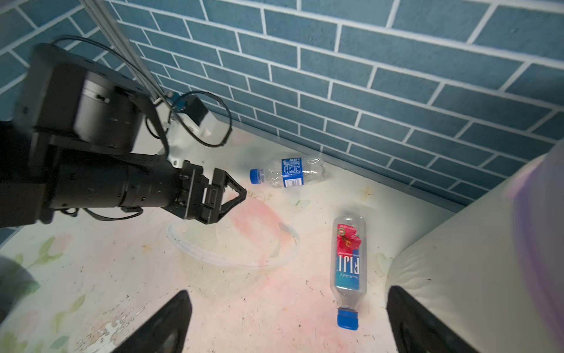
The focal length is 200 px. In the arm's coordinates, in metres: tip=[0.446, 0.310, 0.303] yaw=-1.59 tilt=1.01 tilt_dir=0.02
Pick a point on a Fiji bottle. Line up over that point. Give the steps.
Fiji bottle: pixel (347, 265)
Going straight down, the gripper lands at: (294, 309)
Gap right in the image: about 0.087 m
Gap up in the image: about 0.056 m
Image right, in the arm's axes = (cos(yaw), sin(yaw)) = (cos(-1.59), sin(-1.59)) = (-0.019, -1.000)
Image up, in the arm's axes = (-sin(yaw), cos(yaw)) = (1.000, -0.019)
Move = gap right * image right + gap up * image up = 0.087 * (-0.019, -1.000) + 0.056 * (1.000, -0.019) = (0.054, -0.088) m
Goal = tip + move = (0.446, 0.310) + (0.054, -0.088) = (0.500, 0.222) m
Distance to move = sqrt(0.054^2 + (-0.088)^2) = 0.103 m
Already lined up (within 0.02 m)? 0.103 >= 0.02, so no
